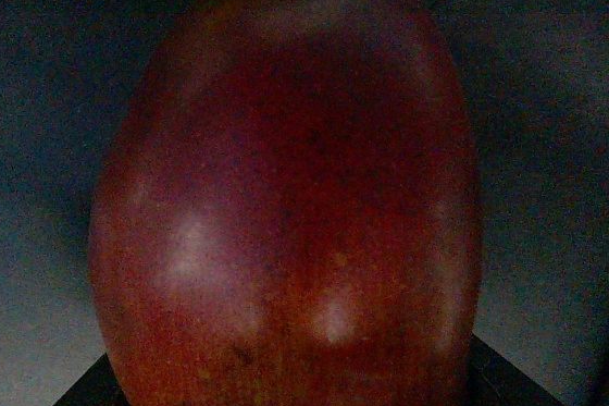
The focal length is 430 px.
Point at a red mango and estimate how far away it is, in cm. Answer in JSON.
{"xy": [283, 240], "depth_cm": 6.0}
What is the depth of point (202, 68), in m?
0.065
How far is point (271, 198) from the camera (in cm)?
6.0
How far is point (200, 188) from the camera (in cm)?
6.2
